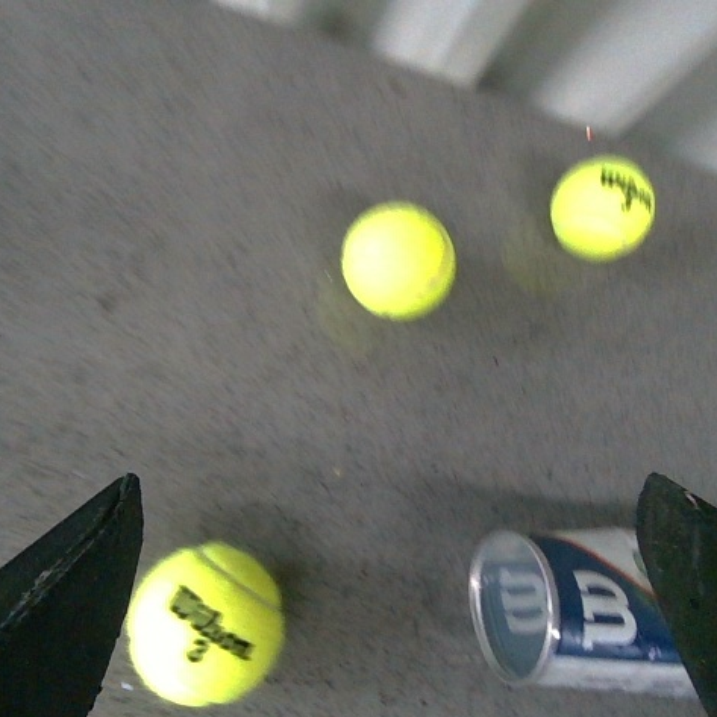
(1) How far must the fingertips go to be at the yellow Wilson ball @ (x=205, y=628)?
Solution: The gap is 19.7 cm.
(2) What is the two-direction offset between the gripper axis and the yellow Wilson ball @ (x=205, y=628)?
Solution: Go 6.3 cm left and 16.0 cm down.
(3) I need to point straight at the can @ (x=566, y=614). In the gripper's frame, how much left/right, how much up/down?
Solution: Go 10.6 cm right and 17.7 cm down.
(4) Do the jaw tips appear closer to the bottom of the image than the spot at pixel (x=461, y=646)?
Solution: No.
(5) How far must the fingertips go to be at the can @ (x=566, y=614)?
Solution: 23.6 cm from the fingertips.
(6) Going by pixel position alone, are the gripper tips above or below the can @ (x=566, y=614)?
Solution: The gripper tips appear above the can @ (x=566, y=614) in the shot.
